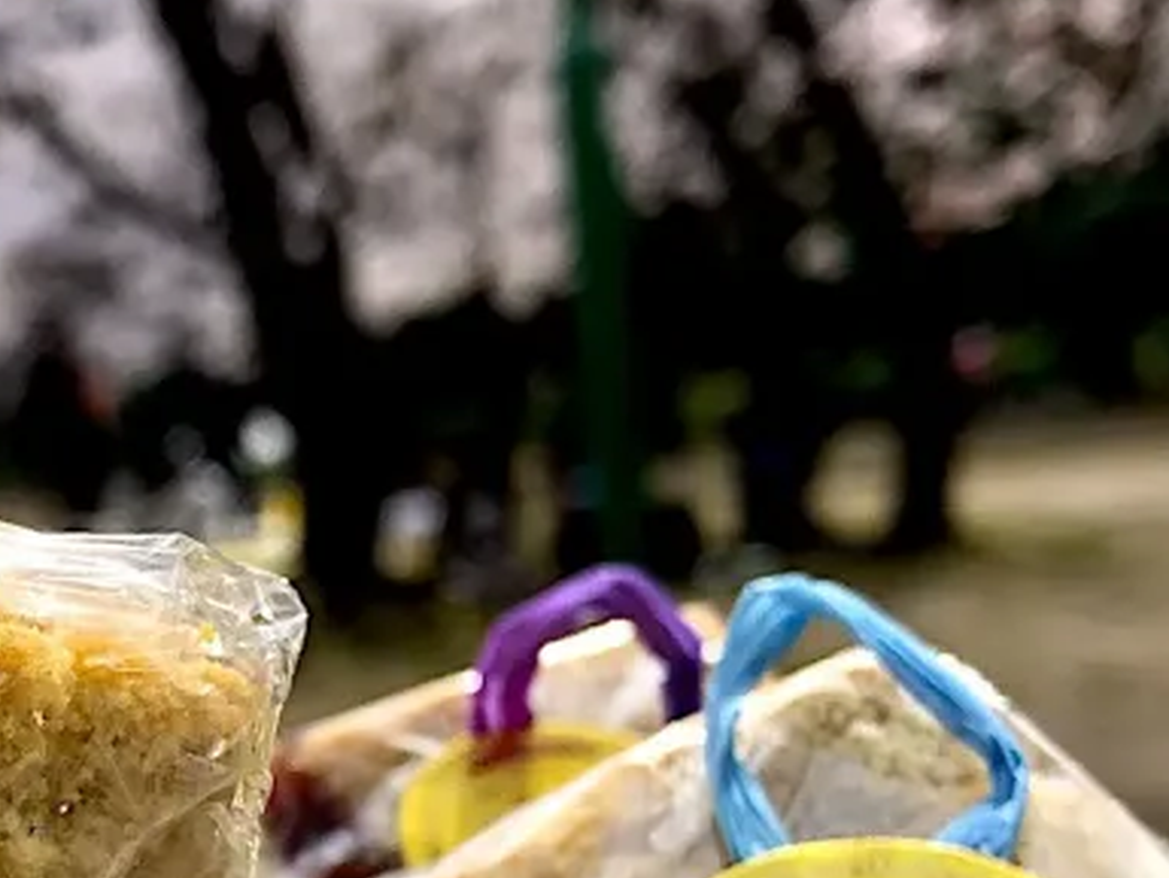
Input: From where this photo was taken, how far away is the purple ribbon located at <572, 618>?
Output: roughly 13.2 inches
